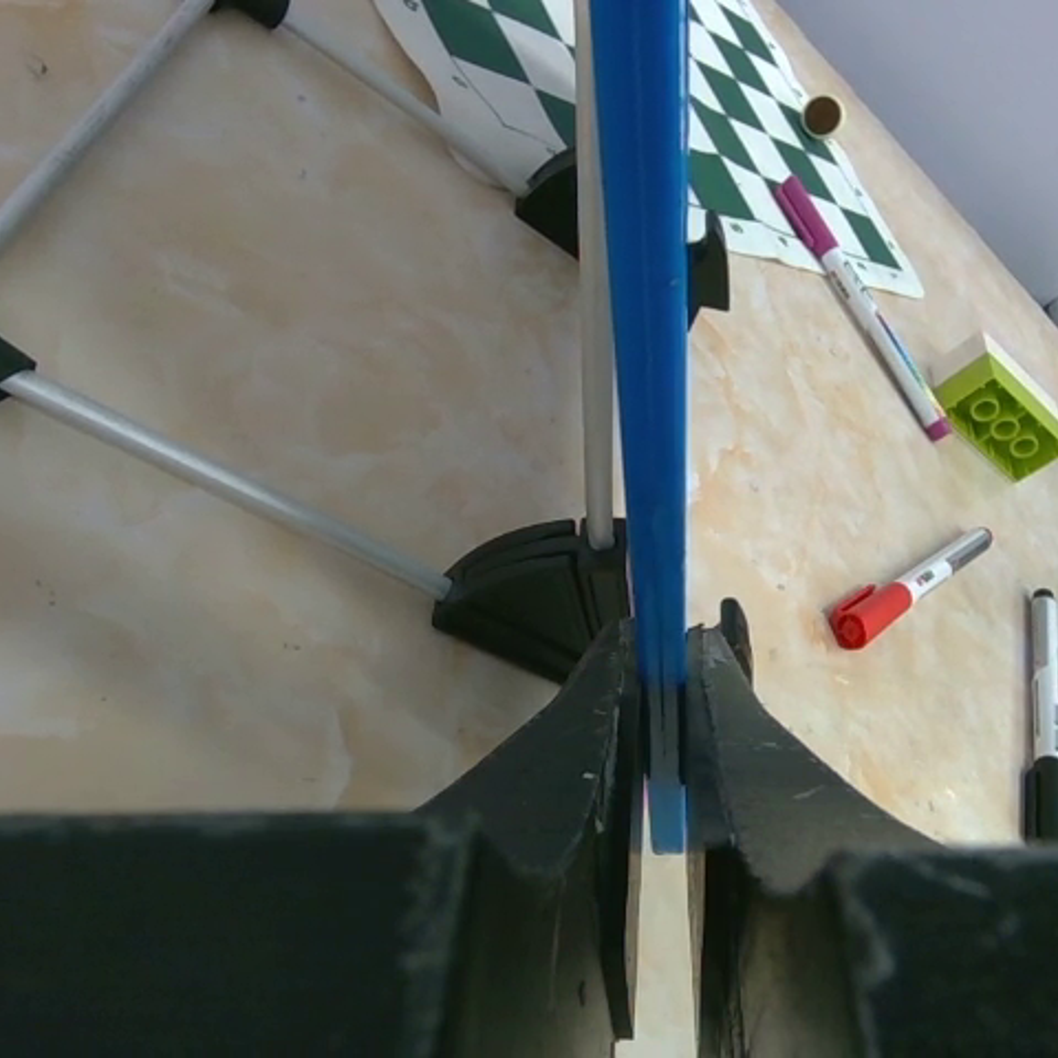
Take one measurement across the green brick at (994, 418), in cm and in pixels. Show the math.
Actual size: about 4.0 cm
Edge pixels: (971, 442), (1032, 381)
Size in the image = sqrt((1032 - 971)^2 + (442 - 381)^2) = 86 px
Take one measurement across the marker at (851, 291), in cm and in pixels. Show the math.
Actual size: about 14.2 cm
Edge pixels: (783, 184), (944, 437)
Size in the image = sqrt((944 - 783)^2 + (437 - 184)^2) = 300 px
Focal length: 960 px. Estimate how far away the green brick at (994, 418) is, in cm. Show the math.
Distance from the camera = focal length * actual size / size in the image = 960 * 4.0 / 86 = 44.7 cm
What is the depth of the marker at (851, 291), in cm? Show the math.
Distance from the camera = focal length * actual size / size in the image = 960 * 14.2 / 300 = 45.4 cm
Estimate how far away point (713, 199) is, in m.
0.40
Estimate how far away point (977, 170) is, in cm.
73.4
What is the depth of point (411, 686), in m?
0.18
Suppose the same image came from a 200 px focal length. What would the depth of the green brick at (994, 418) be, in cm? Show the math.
Distance from the camera = focal length * actual size / size in the image = 200 * 4.0 / 86 = 9.3 cm
